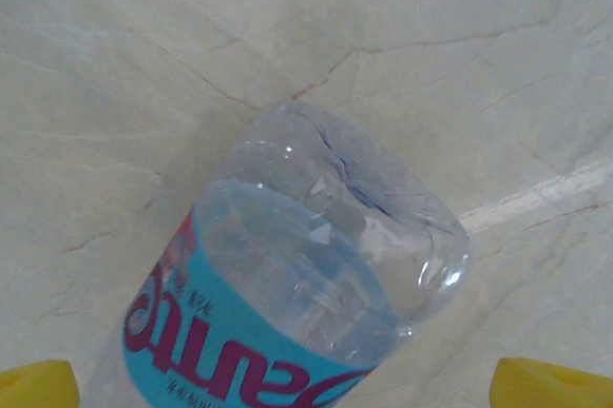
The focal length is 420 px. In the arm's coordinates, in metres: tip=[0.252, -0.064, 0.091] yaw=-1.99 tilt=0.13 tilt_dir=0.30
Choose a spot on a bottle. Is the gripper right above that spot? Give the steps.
Bottle: pixel (310, 257)
Spot straight below the gripper: (284, 371)
Error right in the picture ≈ 0.006 m
Error up in the picture ≈ 0.026 m
Picture right, in the arm's axes = (cos(yaw), sin(yaw)) = (cos(-1.99), sin(-1.99)) = (-0.407, -0.913)
Picture up, in the arm's axes = (-sin(yaw), cos(yaw)) = (0.913, -0.407)
Move = error right * picture right + error up * picture up = 0.006 * (-0.407, -0.913) + 0.026 * (0.913, -0.407) = (0.021, -0.016) m
New position = tip + move = (0.252, -0.064) + (0.021, -0.016) = (0.273, -0.080) m
Distance to move = sqrt(0.021^2 + (-0.016)^2) = 0.026 m
Lined up (within 0.02 m)? 0.026 >= 0.02, so no
